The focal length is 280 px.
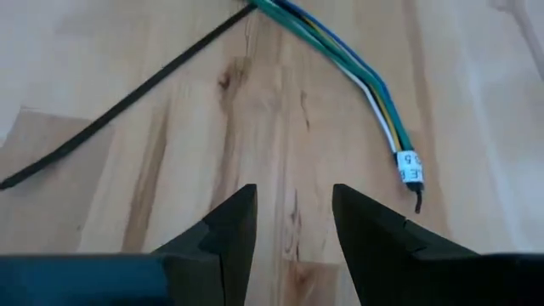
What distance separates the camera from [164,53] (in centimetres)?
15.9

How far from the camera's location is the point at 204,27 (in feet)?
0.565

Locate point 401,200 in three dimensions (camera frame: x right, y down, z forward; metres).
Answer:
(0.073, 0.026, 0.152)

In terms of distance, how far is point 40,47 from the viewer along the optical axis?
5.71 inches

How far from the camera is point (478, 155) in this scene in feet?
0.574

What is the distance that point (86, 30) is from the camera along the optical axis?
0.155 metres

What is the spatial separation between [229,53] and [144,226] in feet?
0.355

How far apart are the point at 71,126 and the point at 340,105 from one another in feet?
0.476

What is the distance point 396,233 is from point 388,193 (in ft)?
0.308

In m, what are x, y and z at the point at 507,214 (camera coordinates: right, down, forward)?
(0.140, 0.036, 0.162)

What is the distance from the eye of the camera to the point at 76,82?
0.464ft

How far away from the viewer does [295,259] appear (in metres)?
0.129

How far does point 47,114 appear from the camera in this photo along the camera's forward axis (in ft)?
0.434

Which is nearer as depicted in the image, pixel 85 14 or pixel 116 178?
pixel 116 178

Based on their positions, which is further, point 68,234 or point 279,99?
point 279,99

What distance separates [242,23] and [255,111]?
6.7 centimetres

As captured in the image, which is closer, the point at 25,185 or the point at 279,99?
the point at 25,185
